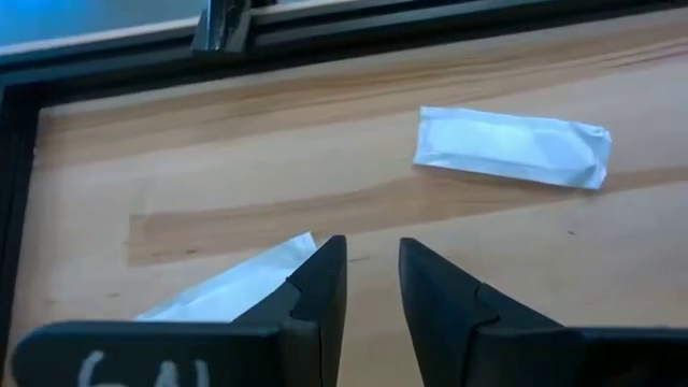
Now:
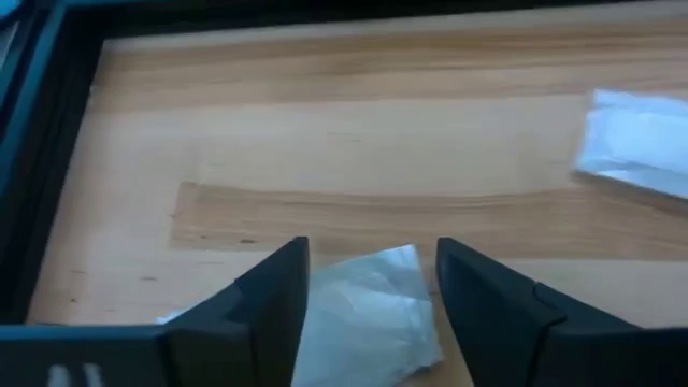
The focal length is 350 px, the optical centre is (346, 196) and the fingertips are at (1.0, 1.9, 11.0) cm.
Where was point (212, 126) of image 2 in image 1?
[150, 168]
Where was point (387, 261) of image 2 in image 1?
[294, 246]
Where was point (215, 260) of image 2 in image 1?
[168, 271]
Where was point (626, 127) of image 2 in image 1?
[443, 130]
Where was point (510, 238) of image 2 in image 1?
[377, 216]
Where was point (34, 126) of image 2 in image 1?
out of view
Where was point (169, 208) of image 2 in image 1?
[122, 237]
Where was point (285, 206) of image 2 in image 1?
[217, 220]
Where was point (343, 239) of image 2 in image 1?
[264, 236]
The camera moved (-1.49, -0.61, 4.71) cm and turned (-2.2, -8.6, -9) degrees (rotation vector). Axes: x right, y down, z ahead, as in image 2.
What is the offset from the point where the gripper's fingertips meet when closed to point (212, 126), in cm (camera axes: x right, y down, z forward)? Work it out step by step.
In image 1: (150, 168)
Lens distortion: small
With the camera's turn undone = (150, 168) rotated by (2.2, 8.6, 9) degrees = (220, 132)
Parallax in x = 220 - 212 = 8 px, too small to triangulate
Depth: about 13.6 cm
Right of the camera = (x - centre x) * depth / focal length = (212 - 346) * 13.6 / 350 = -5.2 cm
Down from the camera = (y - centre y) * depth / focal length = (126 - 196) * 13.6 / 350 = -2.7 cm
From the fingertips = (right, down, depth) - fingertips = (-5.2, -2.7, 13.6) - (1.0, 1.9, 11.0) = (-6.2, -4.6, 2.6) cm
Between the fingers? no
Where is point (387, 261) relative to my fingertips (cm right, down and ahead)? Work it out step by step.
In image 1: (294, 246)
Lens distortion: small
With the camera's turn undone = (294, 246) rotated by (2.2, 8.6, 9) degrees = (341, 227)
Parallax in x = 341 - 387 = -46 px
Pixels from centre = 341 - 346 = -5 px
Depth = (focal length * move right - pixels from centre * move ahead) / parallax = (350 * (-1.49) - (-5) * 4.71) / (-46) = (-521.5 - (-23.55)) / (-46) = -497.95 / (-46) = 10.8 cm
Right of the camera = (x - centre x) * depth / focal length = (387 - 346) * 10.8 / 350 = 1.3 cm
Down from the camera = (y - centre y) * depth / focal length = (261 - 196) * 10.8 / 350 = 2.0 cm
From the fingertips = (right, down, depth) - fingertips = (1.3, 2.0, 10.8) - (1.0, 1.9, 11.0) = (0.3, 0.1, -0.2) cm
Between the fingers? yes
